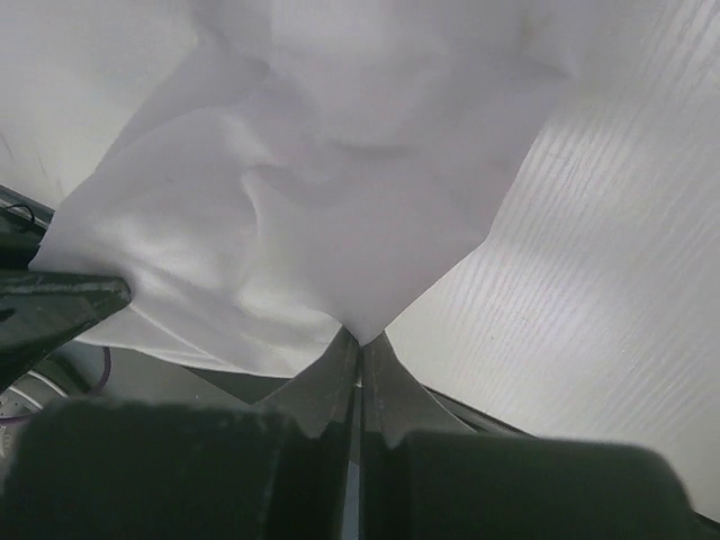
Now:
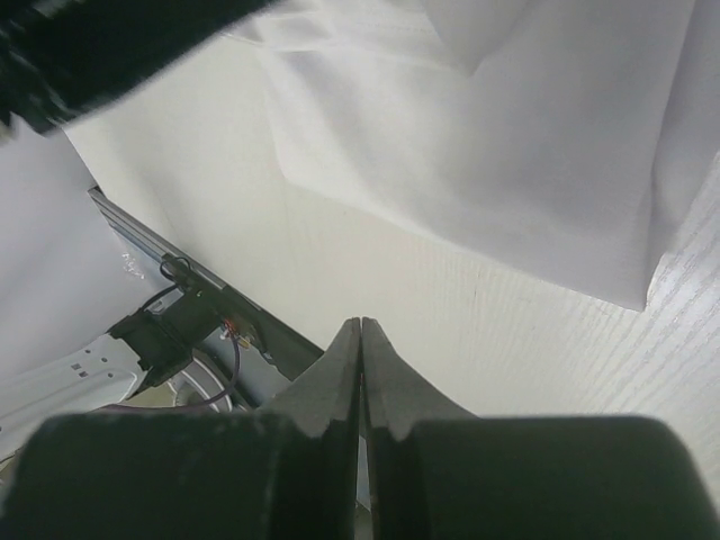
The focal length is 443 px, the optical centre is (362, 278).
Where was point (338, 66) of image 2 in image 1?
out of view
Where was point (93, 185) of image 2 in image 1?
out of view
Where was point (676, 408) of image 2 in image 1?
[665, 182]
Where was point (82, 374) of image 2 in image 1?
out of view
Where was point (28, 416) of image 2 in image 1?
out of view
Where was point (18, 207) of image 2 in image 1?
out of view
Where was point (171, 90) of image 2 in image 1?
out of view
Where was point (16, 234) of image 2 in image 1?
out of view
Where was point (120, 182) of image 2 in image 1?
out of view
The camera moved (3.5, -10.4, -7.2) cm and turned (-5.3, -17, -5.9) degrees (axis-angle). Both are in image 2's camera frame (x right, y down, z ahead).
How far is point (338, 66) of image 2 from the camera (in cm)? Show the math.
Match in image 1: out of view, so can't triangulate
Depth ≈ 20.8 cm
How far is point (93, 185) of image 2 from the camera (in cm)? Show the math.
Match in image 1: out of view, so can't triangulate
Depth ≈ 72.8 cm
